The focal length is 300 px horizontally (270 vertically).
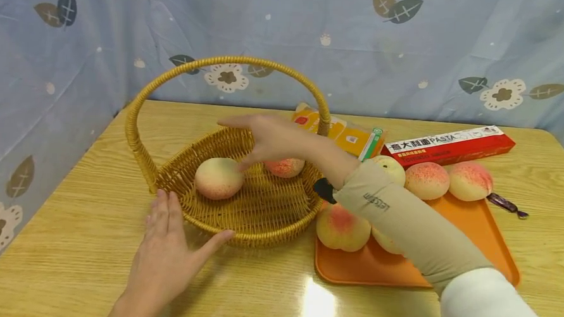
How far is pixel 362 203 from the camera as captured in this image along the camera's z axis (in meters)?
0.305

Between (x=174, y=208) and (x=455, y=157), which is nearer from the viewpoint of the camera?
(x=174, y=208)

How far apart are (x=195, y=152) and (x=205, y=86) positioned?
0.232 m

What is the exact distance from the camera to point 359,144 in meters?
0.563

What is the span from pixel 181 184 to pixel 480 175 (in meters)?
0.501

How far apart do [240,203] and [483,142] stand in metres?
0.503

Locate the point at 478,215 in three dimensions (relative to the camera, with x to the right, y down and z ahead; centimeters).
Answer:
(33.9, 11.1, 48.9)

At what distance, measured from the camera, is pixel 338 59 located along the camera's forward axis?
1.907 ft

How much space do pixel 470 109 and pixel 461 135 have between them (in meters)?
0.117

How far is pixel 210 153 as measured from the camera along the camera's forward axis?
0.551m

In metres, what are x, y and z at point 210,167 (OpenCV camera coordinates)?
(-0.110, 0.014, 0.472)

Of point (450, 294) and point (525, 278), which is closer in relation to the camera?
point (450, 294)

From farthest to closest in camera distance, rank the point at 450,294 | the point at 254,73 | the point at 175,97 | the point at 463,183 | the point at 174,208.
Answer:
the point at 175,97 → the point at 254,73 → the point at 463,183 → the point at 174,208 → the point at 450,294

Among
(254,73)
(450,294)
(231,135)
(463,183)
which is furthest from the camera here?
(254,73)

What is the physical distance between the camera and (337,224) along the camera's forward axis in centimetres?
41.3

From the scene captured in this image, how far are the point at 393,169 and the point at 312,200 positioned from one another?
15.1cm

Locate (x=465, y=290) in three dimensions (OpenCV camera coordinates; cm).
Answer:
(15.5, 12.3, 24.4)

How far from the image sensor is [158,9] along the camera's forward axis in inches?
21.81

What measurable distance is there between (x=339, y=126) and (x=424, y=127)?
213mm

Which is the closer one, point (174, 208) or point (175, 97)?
point (174, 208)

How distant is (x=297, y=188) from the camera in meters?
0.531

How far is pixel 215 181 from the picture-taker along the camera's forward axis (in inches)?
18.40

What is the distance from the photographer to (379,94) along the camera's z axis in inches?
25.22
